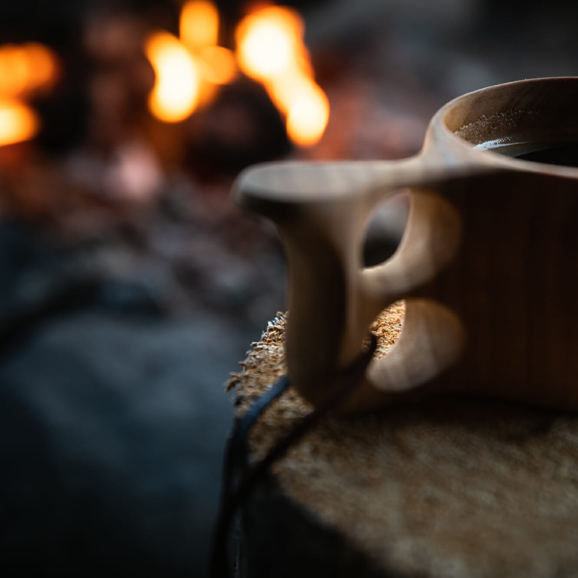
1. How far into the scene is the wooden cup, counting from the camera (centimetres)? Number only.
21.2
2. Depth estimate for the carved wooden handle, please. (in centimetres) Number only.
20.8
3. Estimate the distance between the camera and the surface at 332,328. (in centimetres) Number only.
21.4
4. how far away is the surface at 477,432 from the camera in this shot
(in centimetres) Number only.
22.9
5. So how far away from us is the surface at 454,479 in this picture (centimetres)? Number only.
21.5
